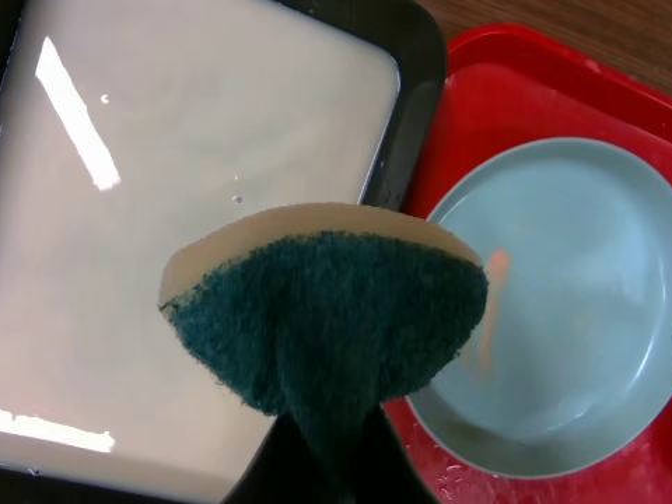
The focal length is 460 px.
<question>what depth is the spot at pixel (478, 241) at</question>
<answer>Around 24.6 centimeters.</answer>
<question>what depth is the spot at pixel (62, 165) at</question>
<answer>Around 20.6 centimeters.</answer>
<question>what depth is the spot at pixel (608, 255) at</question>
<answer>Around 26.0 centimeters.</answer>
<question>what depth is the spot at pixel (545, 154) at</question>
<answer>Around 23.9 centimeters.</answer>
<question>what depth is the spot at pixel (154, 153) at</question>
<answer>Around 21.2 centimeters.</answer>
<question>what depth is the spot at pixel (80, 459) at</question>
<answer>Around 22.3 centimeters.</answer>
